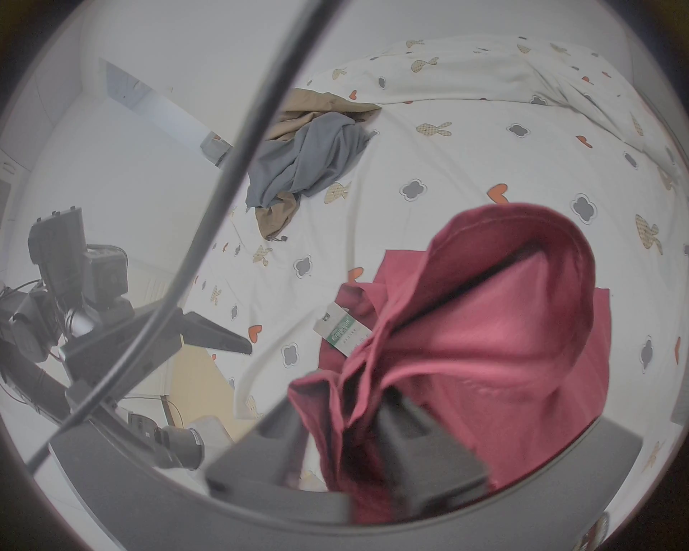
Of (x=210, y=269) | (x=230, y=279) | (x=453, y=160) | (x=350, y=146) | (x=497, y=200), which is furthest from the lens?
(x=210, y=269)

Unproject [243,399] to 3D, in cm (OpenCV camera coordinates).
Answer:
(-23.0, 28.0, 34.8)

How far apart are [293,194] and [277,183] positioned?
0.07 m

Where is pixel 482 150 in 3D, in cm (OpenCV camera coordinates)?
(24.6, -22.2, 24.1)

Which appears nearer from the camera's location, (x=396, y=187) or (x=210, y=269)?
(x=396, y=187)

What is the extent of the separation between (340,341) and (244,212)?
0.65m

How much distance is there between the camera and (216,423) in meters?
0.29

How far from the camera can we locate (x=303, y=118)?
1.203 feet

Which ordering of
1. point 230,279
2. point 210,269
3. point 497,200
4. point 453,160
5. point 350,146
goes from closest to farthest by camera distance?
1. point 497,200
2. point 453,160
3. point 350,146
4. point 230,279
5. point 210,269

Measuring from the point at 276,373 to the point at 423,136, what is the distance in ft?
1.86

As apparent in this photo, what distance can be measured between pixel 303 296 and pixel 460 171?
357 mm

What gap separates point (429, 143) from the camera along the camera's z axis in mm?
304

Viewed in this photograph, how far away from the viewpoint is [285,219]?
1.473ft

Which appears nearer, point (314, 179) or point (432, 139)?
point (432, 139)

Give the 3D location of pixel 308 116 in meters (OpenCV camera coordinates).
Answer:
(-0.086, -0.389, 0.362)

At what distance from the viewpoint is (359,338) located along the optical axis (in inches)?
9.75

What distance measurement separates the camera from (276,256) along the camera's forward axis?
1.423ft

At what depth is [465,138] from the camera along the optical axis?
26.5 cm

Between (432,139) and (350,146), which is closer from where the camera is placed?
(432,139)

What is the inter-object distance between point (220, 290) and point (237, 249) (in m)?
0.15

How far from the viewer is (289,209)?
1.468ft

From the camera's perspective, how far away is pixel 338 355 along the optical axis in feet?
0.79

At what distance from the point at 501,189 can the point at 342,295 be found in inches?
11.43
